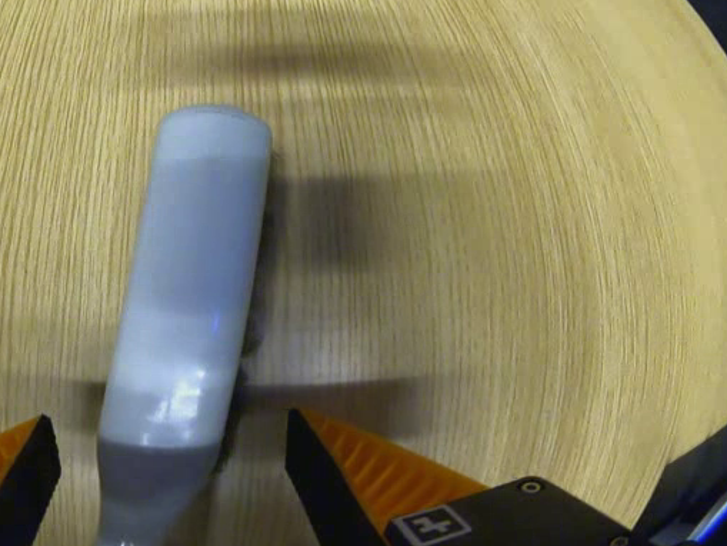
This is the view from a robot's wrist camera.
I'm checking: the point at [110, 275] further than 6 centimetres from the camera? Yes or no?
yes
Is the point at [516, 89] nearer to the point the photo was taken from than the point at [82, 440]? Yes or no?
no
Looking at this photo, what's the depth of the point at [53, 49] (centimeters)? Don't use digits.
fourteen centimetres
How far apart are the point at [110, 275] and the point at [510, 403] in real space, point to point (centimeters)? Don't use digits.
sixteen centimetres
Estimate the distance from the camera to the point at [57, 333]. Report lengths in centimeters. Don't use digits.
thirteen centimetres
